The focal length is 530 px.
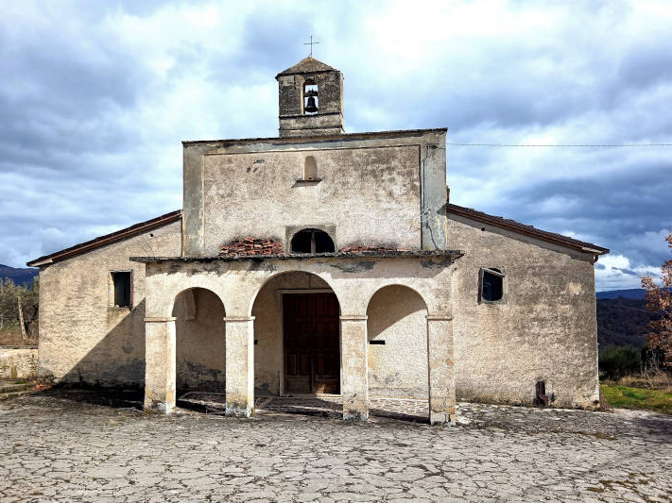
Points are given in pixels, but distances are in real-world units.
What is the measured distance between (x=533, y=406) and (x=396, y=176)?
20.8 ft

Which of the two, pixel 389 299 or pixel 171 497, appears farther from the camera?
pixel 389 299

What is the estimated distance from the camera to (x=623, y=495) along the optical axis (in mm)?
6570

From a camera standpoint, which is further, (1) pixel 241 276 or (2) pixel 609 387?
(2) pixel 609 387

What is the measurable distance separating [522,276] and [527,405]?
3.01 m

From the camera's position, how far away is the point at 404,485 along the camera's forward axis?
22.2ft

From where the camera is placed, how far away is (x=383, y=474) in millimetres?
7190

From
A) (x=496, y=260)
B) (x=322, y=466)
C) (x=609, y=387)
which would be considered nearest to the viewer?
(x=322, y=466)

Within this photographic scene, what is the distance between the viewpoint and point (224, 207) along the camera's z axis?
13.8 metres

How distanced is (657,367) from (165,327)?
51.1 feet

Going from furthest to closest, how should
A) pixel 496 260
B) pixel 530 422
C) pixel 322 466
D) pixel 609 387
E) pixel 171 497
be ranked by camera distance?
pixel 609 387 → pixel 496 260 → pixel 530 422 → pixel 322 466 → pixel 171 497

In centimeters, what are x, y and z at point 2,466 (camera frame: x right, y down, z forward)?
(-471, 304, 746)

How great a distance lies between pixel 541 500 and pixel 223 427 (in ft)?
19.4

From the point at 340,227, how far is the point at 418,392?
4.43 metres

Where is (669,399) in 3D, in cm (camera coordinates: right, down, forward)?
(843, 375, 1360)

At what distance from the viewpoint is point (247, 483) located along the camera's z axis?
6800mm

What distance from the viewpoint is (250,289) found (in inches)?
448

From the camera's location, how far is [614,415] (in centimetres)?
1187

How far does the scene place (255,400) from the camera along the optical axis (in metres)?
13.0

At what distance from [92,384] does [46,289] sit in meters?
2.98

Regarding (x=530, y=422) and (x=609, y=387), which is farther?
(x=609, y=387)

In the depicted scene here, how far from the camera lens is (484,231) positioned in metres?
13.0

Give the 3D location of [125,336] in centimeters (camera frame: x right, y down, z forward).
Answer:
(-570, 230, 1434)
